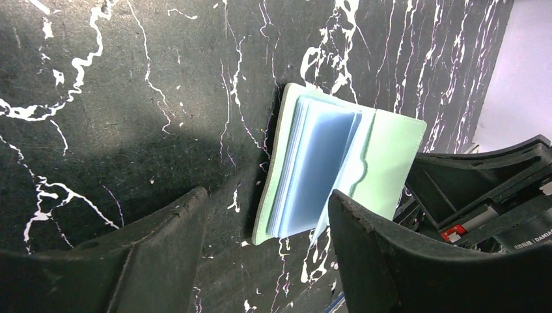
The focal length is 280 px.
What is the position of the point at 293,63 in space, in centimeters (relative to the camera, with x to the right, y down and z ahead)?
(1.4, -5.7, 16.8)

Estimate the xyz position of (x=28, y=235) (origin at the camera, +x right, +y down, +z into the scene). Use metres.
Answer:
(-0.089, 0.028, 0.102)

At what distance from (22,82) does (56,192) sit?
0.131 ft

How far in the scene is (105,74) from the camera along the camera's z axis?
0.104 metres

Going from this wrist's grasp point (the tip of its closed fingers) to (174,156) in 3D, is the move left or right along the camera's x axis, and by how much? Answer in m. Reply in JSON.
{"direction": "left", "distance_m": 0.043}

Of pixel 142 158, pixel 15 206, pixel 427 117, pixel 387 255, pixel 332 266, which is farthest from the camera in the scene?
pixel 427 117

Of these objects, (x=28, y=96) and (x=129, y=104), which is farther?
(x=129, y=104)

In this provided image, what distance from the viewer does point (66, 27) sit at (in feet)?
0.302

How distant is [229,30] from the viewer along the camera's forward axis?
0.133m

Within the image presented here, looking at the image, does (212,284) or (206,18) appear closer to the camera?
(206,18)

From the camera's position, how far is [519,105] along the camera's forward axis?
1.749 ft

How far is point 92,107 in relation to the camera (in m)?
0.104

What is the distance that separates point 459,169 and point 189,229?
0.762ft

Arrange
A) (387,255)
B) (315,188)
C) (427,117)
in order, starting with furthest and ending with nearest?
(427,117)
(315,188)
(387,255)

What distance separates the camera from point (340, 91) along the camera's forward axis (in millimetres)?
209

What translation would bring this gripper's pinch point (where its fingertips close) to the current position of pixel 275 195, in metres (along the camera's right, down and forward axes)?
(0.005, 0.006, 0.033)

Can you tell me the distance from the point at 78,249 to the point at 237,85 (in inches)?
3.97

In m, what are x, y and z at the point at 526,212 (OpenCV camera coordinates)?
(0.185, 0.038, 0.202)

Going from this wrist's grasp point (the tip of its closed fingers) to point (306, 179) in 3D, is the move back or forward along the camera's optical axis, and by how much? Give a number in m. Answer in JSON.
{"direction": "forward", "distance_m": 0.041}

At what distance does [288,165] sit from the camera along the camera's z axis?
0.178m

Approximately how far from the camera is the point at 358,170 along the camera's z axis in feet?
0.767

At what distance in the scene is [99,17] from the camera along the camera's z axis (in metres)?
0.097

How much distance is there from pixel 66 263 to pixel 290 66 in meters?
0.147

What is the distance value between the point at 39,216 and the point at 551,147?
32.9 cm

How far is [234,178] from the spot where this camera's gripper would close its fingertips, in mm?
24

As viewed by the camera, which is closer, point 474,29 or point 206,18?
point 206,18

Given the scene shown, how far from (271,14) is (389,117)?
132 millimetres
